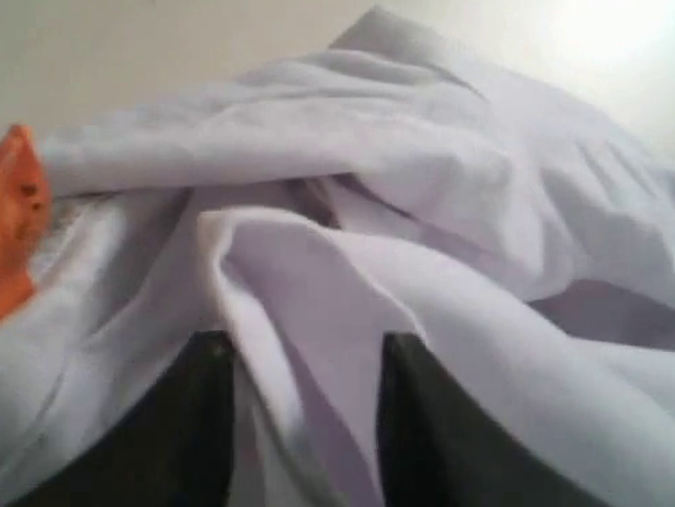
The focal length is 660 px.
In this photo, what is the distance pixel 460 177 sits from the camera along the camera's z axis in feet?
0.62

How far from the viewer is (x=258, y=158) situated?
6.69 inches

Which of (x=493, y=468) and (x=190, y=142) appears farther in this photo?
(x=190, y=142)

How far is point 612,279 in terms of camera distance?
22.8 centimetres

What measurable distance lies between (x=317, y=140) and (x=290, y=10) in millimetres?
122

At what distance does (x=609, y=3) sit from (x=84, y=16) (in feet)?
0.88

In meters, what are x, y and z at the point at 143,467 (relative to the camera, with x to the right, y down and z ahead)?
(-0.022, 0.024, 0.075)

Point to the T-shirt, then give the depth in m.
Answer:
[415,180], 0.185 m

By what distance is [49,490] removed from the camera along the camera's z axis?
0.230 feet

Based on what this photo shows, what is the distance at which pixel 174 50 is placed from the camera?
0.24 meters

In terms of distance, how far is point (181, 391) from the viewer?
9.3 cm

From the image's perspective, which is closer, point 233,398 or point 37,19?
point 233,398

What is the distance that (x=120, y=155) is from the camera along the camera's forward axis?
17.5 centimetres

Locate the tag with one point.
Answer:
(6, 227)

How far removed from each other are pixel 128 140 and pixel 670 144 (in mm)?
276

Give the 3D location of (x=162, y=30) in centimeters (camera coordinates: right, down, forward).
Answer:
(-6.7, -8.5, 24.5)

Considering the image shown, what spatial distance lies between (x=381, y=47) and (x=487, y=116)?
3.9cm

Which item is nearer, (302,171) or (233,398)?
(233,398)

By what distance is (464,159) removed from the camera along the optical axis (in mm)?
187
